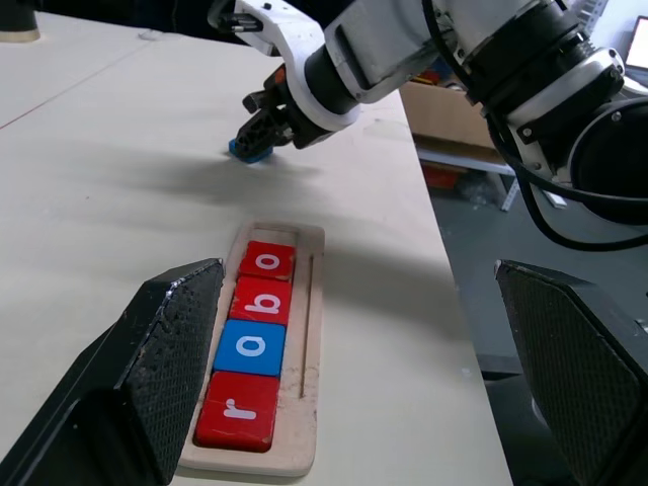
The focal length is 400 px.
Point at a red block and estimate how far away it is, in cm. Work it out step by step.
Location: (239, 409)
Opposite edges: (232, 448), (241, 374)
Size in pixels = √((241 − 232)² + (448 − 374)²) = 75 px
Actual size ≈ 3.3 cm
Depth = focal length × actual size ÷ size in pixels = 400 × 3.3 ÷ 75 = 17.6 cm
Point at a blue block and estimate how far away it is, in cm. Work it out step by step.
Location: (250, 346)
Opposite edges: (219, 344), (282, 351)
Size in pixels = √((282 − 219)² + (351 − 344)²) = 63 px
Actual size ≈ 3.3 cm
Depth = focal length × actual size ÷ size in pixels = 400 × 3.3 ÷ 63 = 21.0 cm
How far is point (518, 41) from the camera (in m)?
0.218
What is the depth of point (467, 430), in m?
0.202
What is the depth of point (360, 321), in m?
0.245
